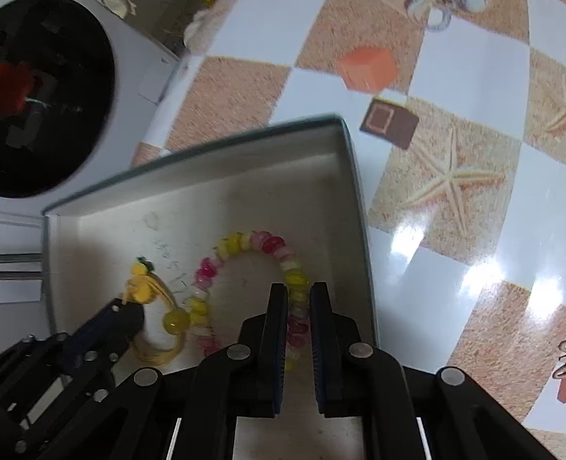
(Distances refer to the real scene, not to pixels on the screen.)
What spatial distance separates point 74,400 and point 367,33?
0.226 m

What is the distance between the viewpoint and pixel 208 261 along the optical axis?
5.88 inches

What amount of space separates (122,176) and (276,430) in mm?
156

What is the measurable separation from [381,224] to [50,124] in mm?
784

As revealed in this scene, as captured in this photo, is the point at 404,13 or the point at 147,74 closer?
the point at 404,13

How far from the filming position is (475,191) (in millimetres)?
116

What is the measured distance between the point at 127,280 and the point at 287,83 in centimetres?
14.9

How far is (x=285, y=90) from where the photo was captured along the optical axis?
0.149 meters

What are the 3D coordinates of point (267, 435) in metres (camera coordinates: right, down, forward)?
(-0.010, 0.111, 0.137)

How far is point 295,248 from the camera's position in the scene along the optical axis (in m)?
0.136

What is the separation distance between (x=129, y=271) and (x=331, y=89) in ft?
0.516

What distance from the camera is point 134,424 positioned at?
50mm

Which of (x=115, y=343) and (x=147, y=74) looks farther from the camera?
(x=147, y=74)

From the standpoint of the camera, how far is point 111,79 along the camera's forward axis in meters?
0.656

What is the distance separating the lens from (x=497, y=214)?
0.112 metres

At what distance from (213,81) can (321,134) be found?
9.4 centimetres

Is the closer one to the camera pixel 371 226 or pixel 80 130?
pixel 371 226

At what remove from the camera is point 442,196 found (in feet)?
0.400

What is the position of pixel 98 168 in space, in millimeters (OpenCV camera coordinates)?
(-537, -170, 748)

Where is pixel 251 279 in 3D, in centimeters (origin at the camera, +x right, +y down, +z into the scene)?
(-1.5, 2.4, 14.2)

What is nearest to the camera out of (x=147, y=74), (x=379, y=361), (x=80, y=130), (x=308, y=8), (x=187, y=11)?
(x=379, y=361)

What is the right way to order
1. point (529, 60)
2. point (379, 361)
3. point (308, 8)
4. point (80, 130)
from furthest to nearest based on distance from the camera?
point (80, 130)
point (308, 8)
point (529, 60)
point (379, 361)

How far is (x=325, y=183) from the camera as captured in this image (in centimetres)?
13.4
